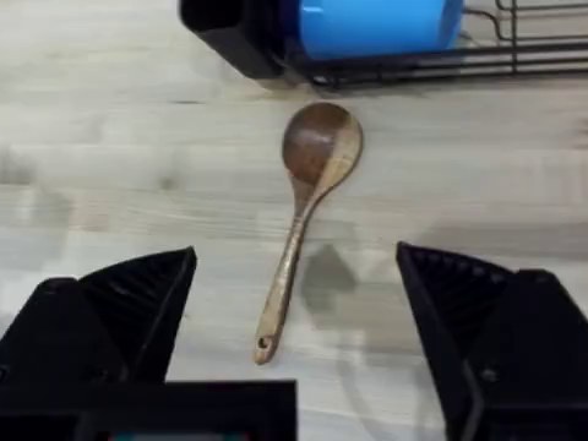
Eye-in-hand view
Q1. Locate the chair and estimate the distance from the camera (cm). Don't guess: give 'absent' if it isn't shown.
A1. absent

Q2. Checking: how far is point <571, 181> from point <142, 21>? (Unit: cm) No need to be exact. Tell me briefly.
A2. About 44 centimeters, straight-line.

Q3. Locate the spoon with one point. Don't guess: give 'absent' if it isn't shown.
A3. <303, 210>

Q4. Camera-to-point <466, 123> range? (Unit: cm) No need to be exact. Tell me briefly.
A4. Depth: 39 centimeters.

